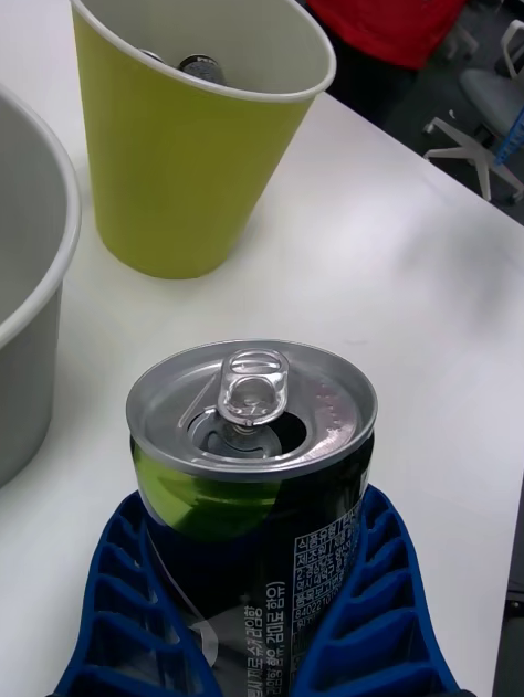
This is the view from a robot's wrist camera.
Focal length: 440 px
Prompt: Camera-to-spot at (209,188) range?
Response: Maybe 356 millimeters.

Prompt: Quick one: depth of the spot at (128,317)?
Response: 426 millimeters or so.

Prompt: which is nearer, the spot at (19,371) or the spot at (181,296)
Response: The spot at (19,371).

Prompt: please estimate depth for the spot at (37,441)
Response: That's 319 millimeters.

